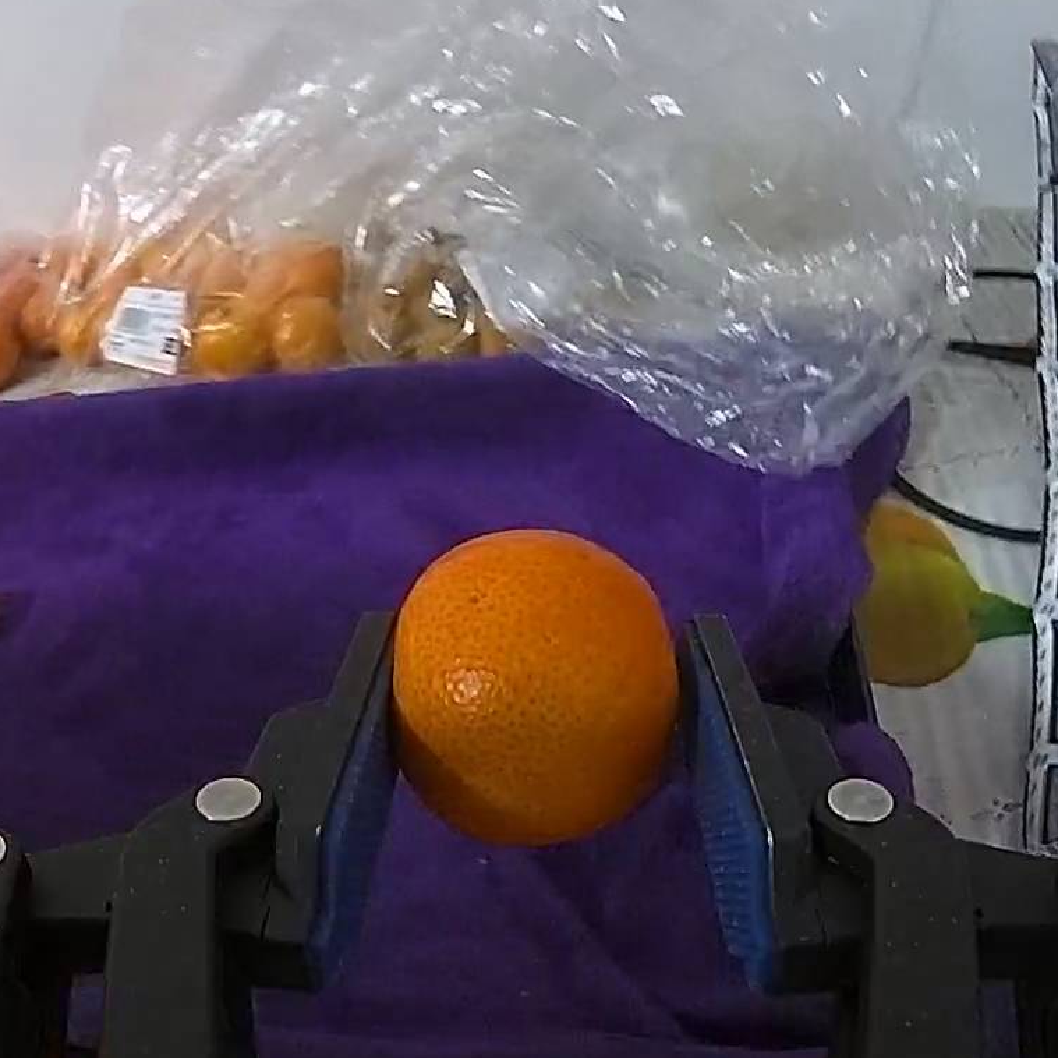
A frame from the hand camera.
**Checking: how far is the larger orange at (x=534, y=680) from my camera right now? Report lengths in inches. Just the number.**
3.7

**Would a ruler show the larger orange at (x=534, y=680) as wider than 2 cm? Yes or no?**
Yes

